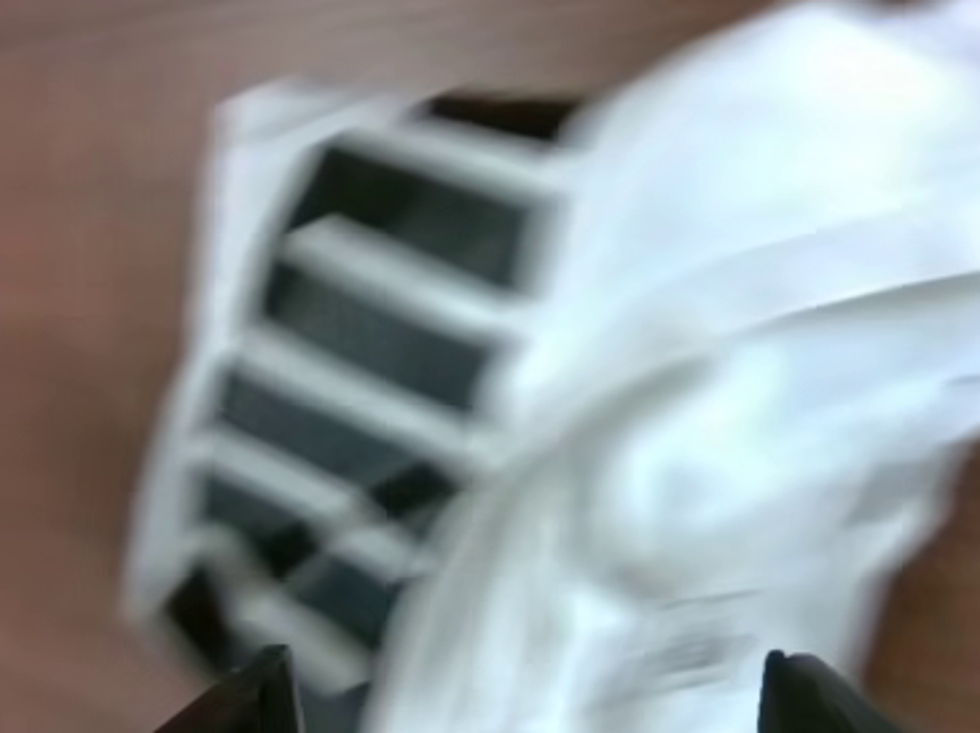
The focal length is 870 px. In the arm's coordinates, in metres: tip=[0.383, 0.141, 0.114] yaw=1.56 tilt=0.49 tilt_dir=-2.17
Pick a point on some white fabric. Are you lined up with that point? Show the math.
White fabric: pixel (890, 224)
Where the gripper would land: (746, 466)
Offset right in the image ≈ 0.025 m
Offset up in the image ≈ 0.051 m
Image right, in the arm's axes = (cos(yaw), sin(yaw)) = (cos(1.56), sin(1.56)) = (0.011, 1.000)
Image up, in the arm's axes = (-sin(yaw), cos(yaw)) = (-1.000, 0.011)
Move = offset right · image right + offset up · image up = 0.025 · (0.011, 1.000) + 0.051 · (-1.000, 0.011) = (-0.051, 0.026) m
Target = tip + move = (0.383, 0.141) + (-0.051, 0.026) = (0.332, 0.167) m
Length of the move = √((-0.051)² + 0.026²) = 0.057 m
Lined up (within 0.02 m)? 0.057 ≥ 0.02, so no
